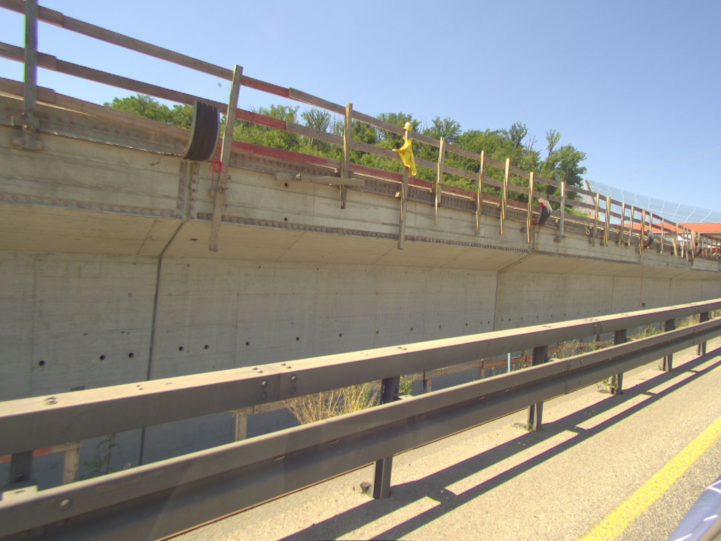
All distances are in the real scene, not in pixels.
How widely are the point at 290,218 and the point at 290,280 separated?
165 centimetres

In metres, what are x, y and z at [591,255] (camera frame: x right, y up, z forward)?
(8.28, 0.51, 15.96)

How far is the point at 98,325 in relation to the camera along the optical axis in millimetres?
6746

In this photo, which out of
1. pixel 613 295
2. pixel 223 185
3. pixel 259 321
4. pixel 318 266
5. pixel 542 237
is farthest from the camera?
pixel 613 295

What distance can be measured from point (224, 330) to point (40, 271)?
287 cm

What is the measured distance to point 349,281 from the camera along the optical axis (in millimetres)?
9914

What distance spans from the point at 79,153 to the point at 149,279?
2229 mm

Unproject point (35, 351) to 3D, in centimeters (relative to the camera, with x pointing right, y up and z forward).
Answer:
(-451, -108, 625)

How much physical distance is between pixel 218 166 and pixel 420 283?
6.38 meters

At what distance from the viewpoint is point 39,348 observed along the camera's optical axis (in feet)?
20.6

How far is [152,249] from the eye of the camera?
23.1 feet

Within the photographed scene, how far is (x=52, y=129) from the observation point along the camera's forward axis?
17.8ft

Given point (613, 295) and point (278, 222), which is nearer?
point (278, 222)

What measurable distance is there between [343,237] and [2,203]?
5134mm

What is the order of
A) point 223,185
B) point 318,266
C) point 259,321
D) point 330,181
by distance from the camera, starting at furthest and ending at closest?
point 318,266 → point 259,321 → point 330,181 → point 223,185

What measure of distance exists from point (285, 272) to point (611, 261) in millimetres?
14163

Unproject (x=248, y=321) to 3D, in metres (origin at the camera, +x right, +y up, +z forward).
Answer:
(-2.09, -0.91, 8.35)

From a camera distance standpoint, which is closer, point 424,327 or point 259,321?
point 259,321

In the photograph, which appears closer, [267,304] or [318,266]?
[267,304]

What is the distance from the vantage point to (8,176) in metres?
5.17

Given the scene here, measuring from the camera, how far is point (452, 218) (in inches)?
415

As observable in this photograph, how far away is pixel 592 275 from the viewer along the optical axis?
18.6m

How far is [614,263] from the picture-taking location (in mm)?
17943
